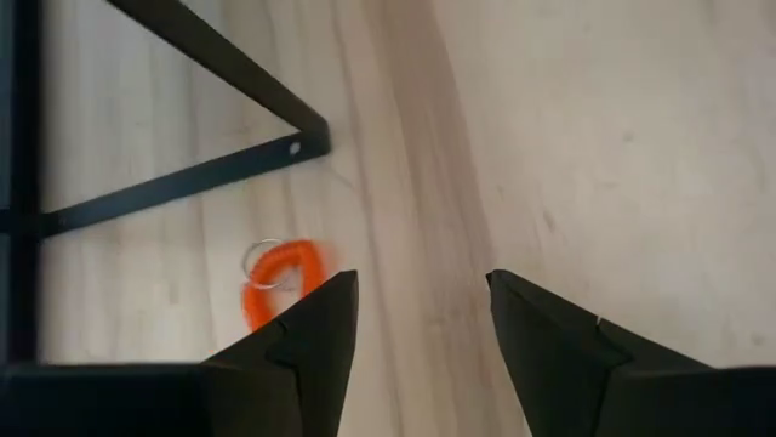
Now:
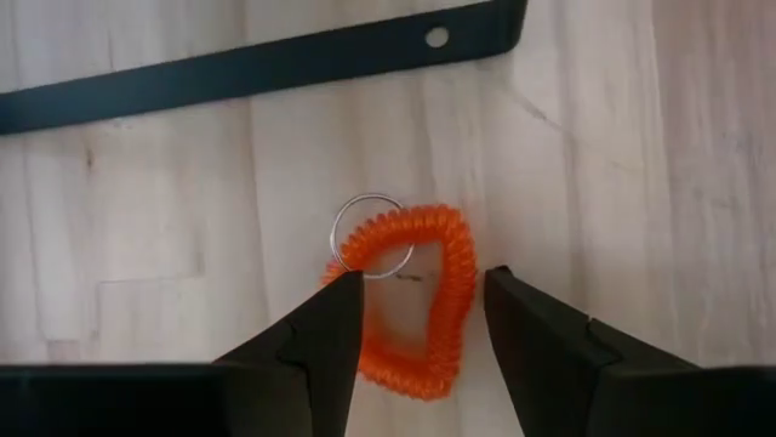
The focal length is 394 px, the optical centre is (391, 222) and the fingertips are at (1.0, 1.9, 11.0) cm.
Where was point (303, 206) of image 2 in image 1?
[230, 253]
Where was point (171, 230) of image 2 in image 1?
[158, 281]
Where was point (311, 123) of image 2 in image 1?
[233, 203]
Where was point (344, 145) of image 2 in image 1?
[250, 213]
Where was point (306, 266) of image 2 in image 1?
[232, 290]
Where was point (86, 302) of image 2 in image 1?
[110, 331]
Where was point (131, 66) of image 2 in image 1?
[139, 181]
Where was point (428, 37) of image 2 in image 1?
[290, 147]
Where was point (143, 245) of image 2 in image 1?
[144, 291]
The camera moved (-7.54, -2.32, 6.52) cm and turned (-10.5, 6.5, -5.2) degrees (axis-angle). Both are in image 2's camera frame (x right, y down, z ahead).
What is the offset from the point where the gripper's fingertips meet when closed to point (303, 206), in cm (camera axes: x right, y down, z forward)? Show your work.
Same point in image 1: (230, 253)
Lens distortion: small
With the camera's turn undone = (230, 253) rotated by (10.5, -6.5, 5.2) degrees = (175, 162)
Disparity in x = 175 - 303 = -128 px
Pixels from centre = 175 - 391 = -216 px
Depth = (focal length × move right - pixels from centre × move ahead) / disparity = (394 × (-7.54) - (-216) × 6.52) / (-128) = (-2970.76 - (-1408.32)) / (-128) = -1562.44 / (-128) = 12.2 cm
Right of the camera = (x - centre x) × depth / focal length = (303 - 391) × 12.2 / 394 = -2.7 cm
Down from the camera = (y - centre y) × depth / focal length = (206 - 222) × 12.2 / 394 = -0.5 cm
Offset = (right, down, depth) - fingertips = (-2.7, -0.5, 12.2) - (1.0, 1.9, 11.0) = (-3.7, -2.4, 1.2) cm
Between the fingers? no
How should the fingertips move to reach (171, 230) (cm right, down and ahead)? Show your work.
Same point in image 1: (158, 281)
Lens distortion: small
With the camera's turn undone = (158, 281) rotated by (10.5, -6.5, 5.2) degrees = (93, 185)
Disparity in x = 93 - 171 = -78 px
Pixels from centre = 93 - 391 = -298 px
Depth = (focal length × move right - pixels from centre × move ahead) / disparity = (394 × (-7.54) - (-298) × 6.52) / (-78) = (-2970.76 - (-1942.96)) / (-78) = -1027.8 / (-78) = 13.2 cm
Right of the camera = (x - centre x) × depth / focal length = (171 - 391) × 13.2 / 394 = -7.4 cm
Down from the camera = (y - centre y) × depth / focal length = (230 - 222) × 13.2 / 394 = 0.3 cm
Offset = (right, down, depth) - fingertips = (-7.4, 0.3, 13.2) - (1.0, 1.9, 11.0) = (-8.4, -1.6, 2.2) cm
Between the fingers? no
